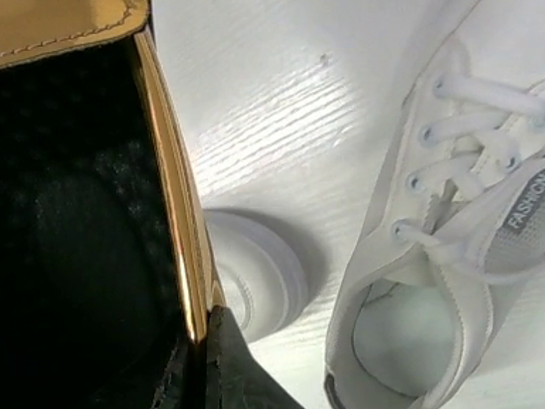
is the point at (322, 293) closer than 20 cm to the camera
no
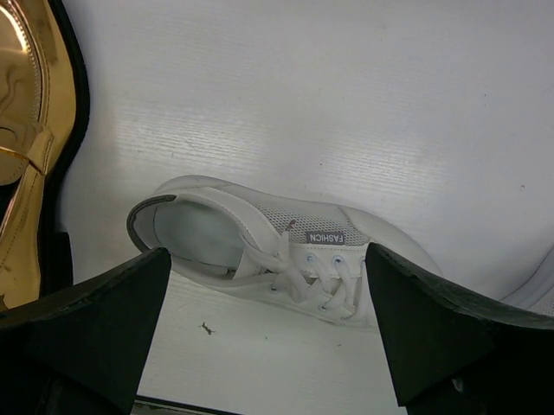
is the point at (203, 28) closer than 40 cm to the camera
yes
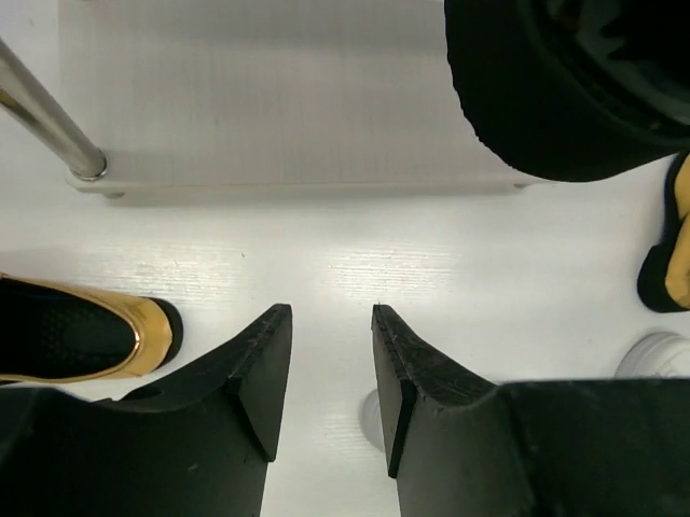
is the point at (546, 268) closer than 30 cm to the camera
no
